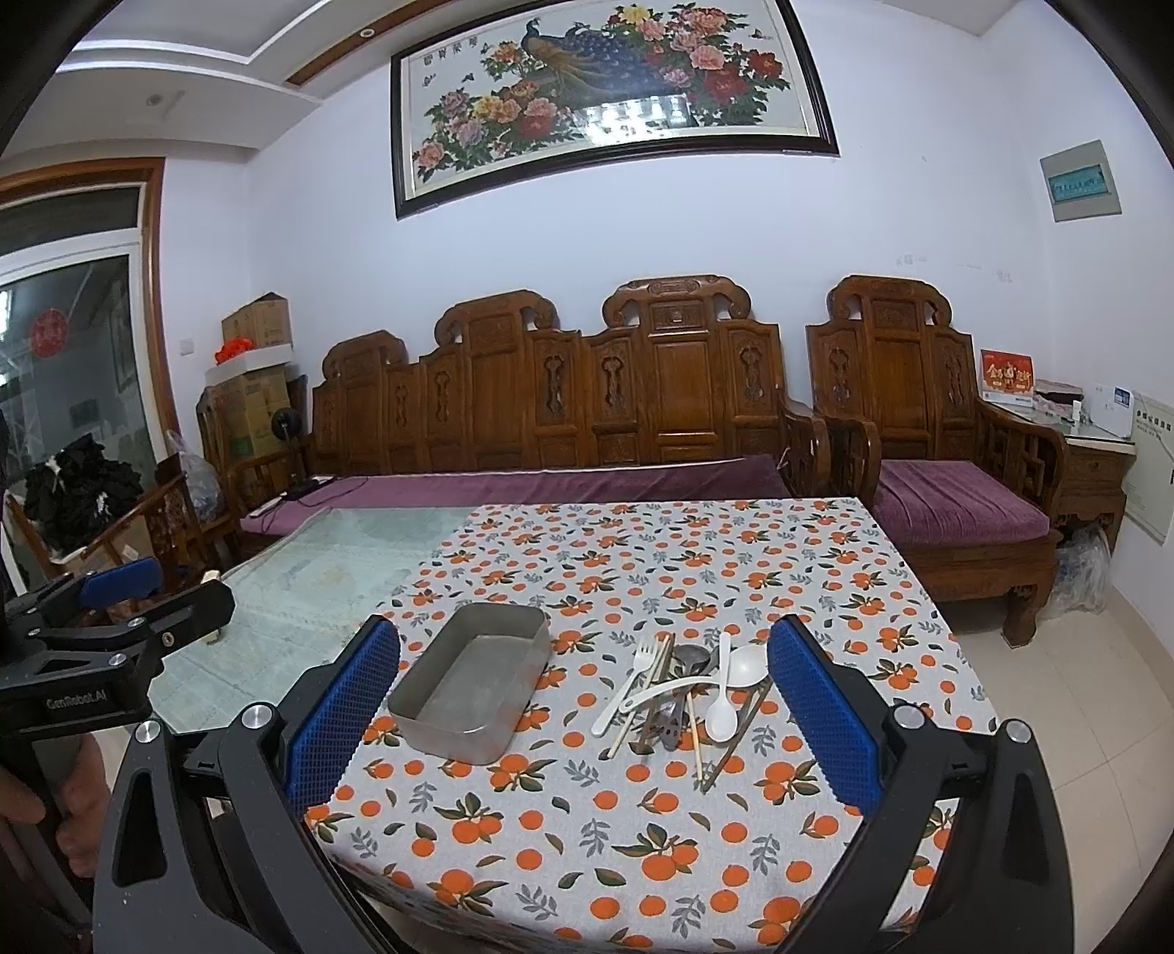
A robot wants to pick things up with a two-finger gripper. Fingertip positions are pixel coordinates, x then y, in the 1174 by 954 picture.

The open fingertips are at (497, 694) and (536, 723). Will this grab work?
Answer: Yes

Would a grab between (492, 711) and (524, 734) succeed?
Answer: Yes

